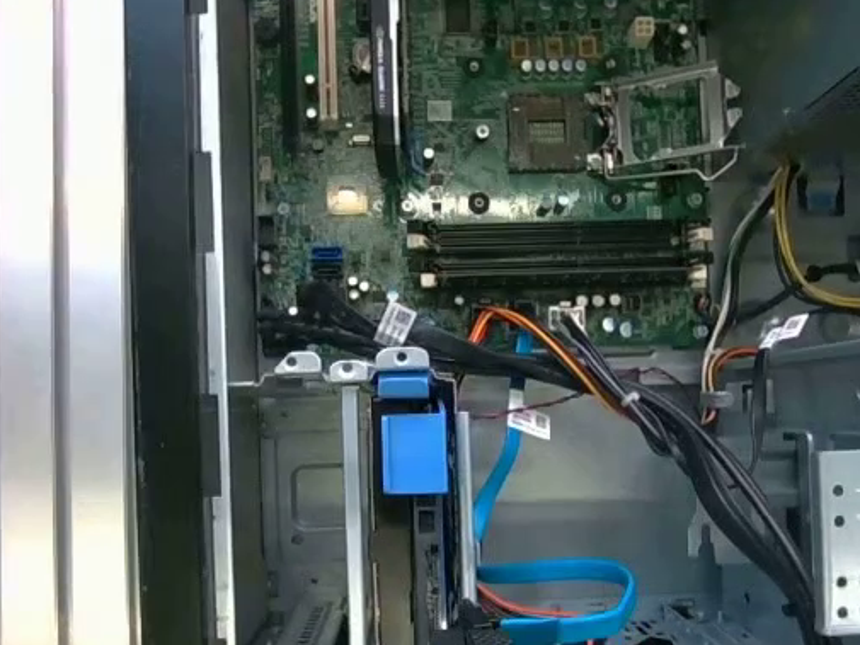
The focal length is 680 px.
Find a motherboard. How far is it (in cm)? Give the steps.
Position in the image: (470, 147)
Opposite edges: (256, 166), (709, 166)
Size in the image = 709 − 256 = 453 px
Actual size ≈ 24.2 cm
Depth = focal length × actual size / size in the image = 680 × 24.2 / 453 = 36.3 cm
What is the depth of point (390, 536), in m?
0.228
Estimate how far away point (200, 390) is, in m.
0.210
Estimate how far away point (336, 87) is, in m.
0.354
